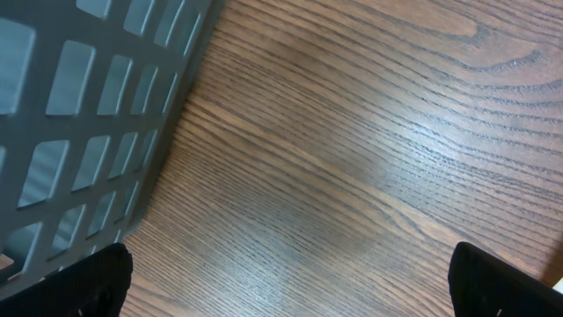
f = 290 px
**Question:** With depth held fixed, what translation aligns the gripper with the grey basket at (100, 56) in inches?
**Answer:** left 3.1 / up 2.3

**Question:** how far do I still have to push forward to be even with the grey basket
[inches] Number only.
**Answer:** 2.3

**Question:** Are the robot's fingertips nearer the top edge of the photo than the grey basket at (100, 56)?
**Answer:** no

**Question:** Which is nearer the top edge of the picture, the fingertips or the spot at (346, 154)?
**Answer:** the spot at (346, 154)

